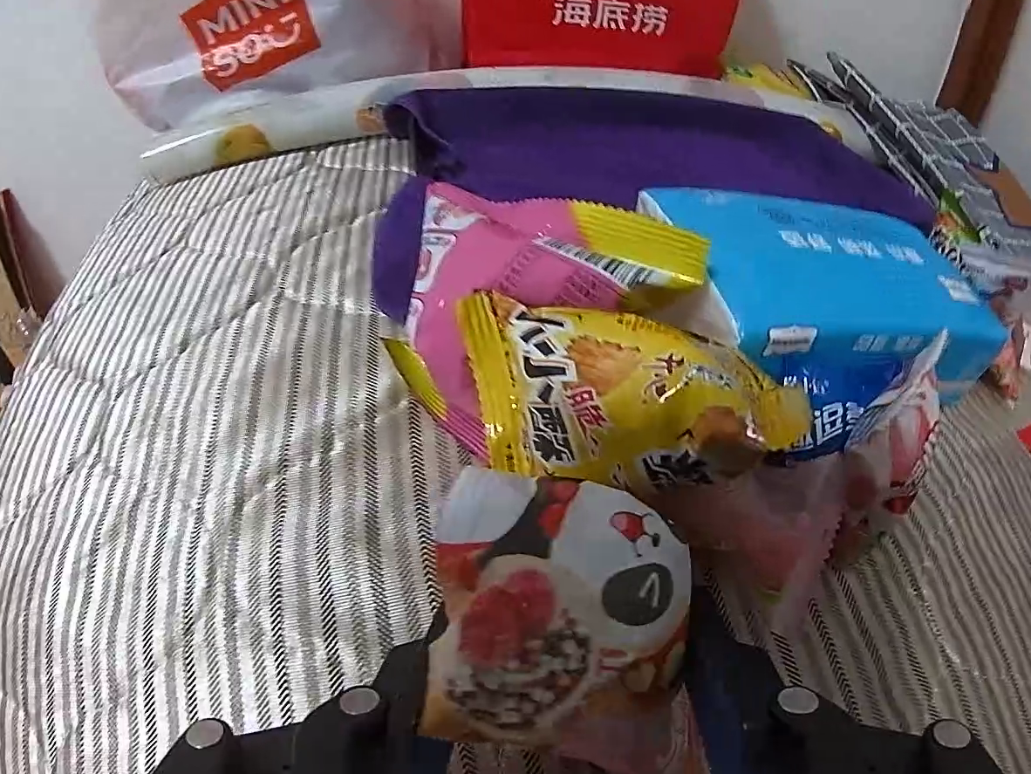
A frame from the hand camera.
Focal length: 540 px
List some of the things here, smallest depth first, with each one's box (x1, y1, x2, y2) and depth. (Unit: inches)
1. yellow snack bag: [457, 291, 811, 497], 4.1 in
2. pink snack bag: [385, 183, 707, 461], 5.5 in
3. blue tissue pack: [638, 188, 1009, 448], 6.0 in
4. purple cloth: [373, 88, 934, 321], 12.7 in

